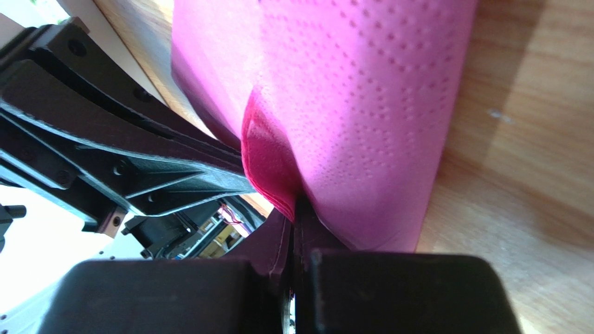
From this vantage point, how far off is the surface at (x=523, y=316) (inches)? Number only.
3.4
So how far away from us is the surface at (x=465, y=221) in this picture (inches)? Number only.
2.9
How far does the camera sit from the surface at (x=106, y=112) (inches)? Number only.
5.4
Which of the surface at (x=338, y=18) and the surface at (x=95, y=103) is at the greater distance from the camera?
surface at (x=95, y=103)
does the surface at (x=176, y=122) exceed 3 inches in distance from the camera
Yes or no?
Yes.
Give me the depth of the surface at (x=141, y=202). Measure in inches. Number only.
6.9
